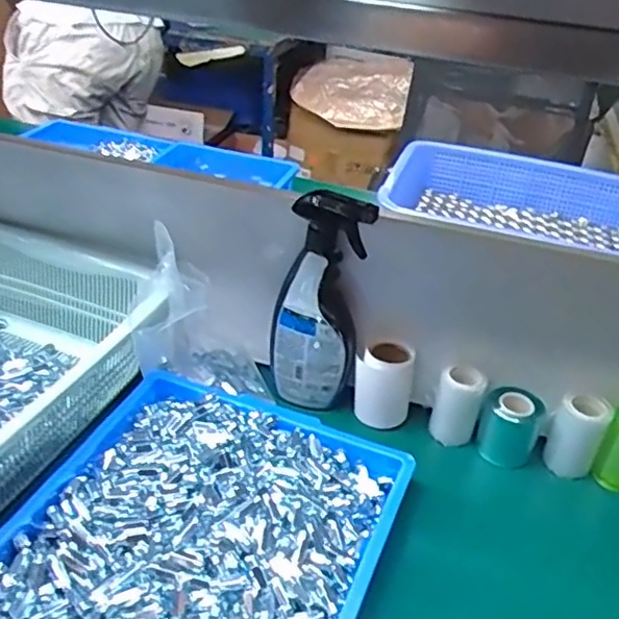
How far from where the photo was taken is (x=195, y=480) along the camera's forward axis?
0.577 m

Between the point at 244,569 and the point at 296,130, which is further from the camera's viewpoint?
the point at 296,130

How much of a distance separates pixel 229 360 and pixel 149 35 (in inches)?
44.17

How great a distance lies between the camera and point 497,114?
7.336 feet

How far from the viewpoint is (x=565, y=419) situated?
2.164 ft

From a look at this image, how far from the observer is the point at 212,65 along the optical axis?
8.205 feet

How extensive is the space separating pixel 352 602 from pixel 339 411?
0.870ft

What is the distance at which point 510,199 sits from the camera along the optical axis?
947 millimetres

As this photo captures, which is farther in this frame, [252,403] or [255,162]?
[255,162]

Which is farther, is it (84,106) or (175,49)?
(175,49)

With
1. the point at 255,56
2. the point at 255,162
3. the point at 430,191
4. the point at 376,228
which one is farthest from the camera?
the point at 255,56

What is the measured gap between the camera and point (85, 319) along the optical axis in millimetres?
803

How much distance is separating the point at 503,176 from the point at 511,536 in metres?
0.527

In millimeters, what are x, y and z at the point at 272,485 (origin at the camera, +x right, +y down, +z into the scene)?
(-33, 157, 581)

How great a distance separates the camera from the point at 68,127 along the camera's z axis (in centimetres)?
137.6

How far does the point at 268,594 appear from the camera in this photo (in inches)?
19.69

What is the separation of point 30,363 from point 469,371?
482 mm

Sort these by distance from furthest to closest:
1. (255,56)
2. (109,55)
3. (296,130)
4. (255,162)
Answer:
1. (296,130)
2. (255,56)
3. (109,55)
4. (255,162)

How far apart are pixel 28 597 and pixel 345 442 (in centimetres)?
30.2

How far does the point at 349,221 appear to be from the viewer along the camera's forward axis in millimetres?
630

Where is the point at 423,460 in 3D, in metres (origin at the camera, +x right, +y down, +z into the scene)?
(0.121, 0.160, 0.690)

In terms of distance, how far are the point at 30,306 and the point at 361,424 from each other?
17.49 inches

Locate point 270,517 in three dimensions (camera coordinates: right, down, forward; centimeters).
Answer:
(-3.3, 17.4, 54.3)
